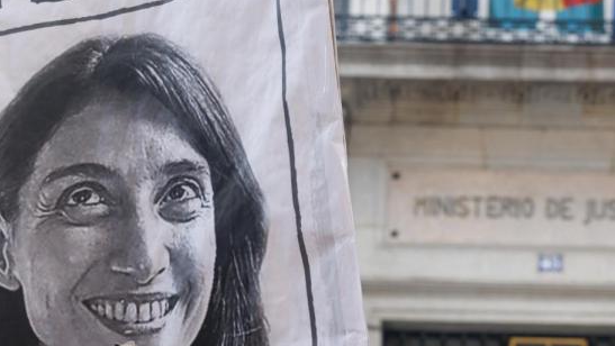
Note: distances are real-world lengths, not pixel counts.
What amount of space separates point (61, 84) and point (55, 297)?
589mm

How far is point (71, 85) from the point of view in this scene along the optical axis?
3.69 meters

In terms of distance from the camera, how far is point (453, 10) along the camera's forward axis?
29.2ft

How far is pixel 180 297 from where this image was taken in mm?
3416

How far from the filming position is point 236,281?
3409mm

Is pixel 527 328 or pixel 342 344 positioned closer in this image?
pixel 342 344

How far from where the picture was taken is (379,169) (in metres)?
8.63

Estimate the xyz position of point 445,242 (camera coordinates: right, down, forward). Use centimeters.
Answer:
(89, 44, 845)

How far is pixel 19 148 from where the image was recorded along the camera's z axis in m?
3.69

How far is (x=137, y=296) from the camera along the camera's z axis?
344 cm

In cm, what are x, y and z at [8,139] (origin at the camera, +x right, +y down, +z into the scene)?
(-82, -9, 371)

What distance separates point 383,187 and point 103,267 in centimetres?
520

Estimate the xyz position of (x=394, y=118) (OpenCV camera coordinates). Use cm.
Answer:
(57, -36, 867)

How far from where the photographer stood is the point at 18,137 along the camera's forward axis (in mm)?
3704

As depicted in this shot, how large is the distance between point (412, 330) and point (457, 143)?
1264 millimetres

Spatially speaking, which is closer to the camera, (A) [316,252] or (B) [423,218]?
(A) [316,252]

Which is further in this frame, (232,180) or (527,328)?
(527,328)

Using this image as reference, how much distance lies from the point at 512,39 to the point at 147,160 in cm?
529

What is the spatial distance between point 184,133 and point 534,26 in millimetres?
5816

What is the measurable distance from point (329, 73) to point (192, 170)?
1.47 ft

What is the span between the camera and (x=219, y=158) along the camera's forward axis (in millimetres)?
3480
